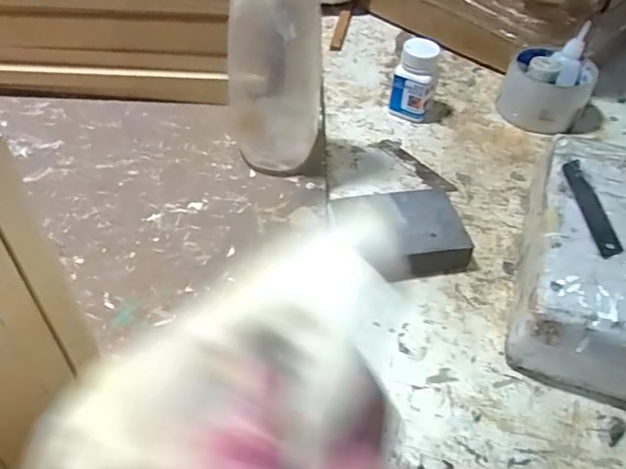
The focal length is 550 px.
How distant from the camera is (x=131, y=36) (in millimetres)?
515

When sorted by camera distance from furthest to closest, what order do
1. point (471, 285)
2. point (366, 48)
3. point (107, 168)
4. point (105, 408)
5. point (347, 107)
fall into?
point (366, 48) > point (347, 107) > point (107, 168) > point (471, 285) > point (105, 408)

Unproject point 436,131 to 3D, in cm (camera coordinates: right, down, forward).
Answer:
(12.7, -10.6, 56.2)

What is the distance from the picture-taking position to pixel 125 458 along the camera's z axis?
0.153 m

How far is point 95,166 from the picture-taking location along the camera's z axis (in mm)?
474

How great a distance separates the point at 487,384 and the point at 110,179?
33.9cm

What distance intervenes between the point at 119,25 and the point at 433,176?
0.326m

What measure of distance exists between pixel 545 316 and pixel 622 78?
492mm

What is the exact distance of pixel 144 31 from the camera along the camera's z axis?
51.1 centimetres

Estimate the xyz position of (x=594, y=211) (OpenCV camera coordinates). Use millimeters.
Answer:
(199, -16, 386)

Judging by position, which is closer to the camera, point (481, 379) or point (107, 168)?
point (481, 379)

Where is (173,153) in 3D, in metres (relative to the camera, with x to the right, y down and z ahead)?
(-0.127, -0.073, 0.495)

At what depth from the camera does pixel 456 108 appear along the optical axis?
0.594 metres

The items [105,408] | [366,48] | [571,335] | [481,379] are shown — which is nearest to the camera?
[105,408]

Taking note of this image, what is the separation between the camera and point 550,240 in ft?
1.210

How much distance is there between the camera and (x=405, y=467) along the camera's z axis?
320mm

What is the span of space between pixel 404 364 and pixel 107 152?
0.321 metres

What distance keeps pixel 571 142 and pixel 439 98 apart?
0.193m

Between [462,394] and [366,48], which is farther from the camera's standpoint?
[366,48]

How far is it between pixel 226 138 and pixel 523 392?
1.078ft

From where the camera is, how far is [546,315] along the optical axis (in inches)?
12.92

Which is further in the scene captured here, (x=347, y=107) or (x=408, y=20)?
(x=408, y=20)

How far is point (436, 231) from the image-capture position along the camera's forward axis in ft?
1.390
